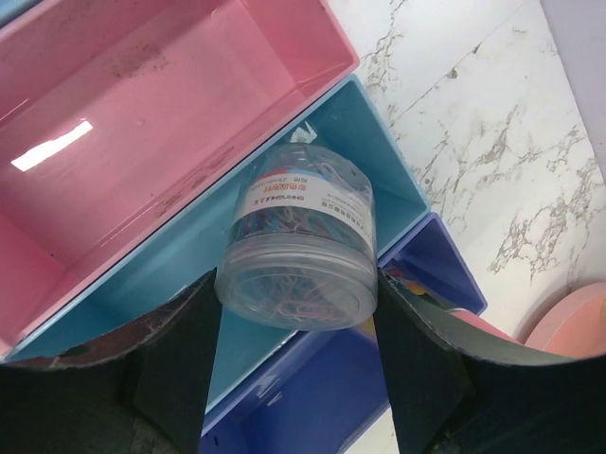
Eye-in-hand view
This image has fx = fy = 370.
The spot at (414,119) is at a depth of 24 centimeters.
The estimated depth of the spot at (525,151) from the camera is 28 centimeters.
From where the picture was taken, the spot at (169,305) is about 11 centimeters away.
Relative to the camera, the spot at (522,419) sits at a depth of 5 centimeters.
In this image, the depth of the spot at (345,415) is roughly 20 centimeters.
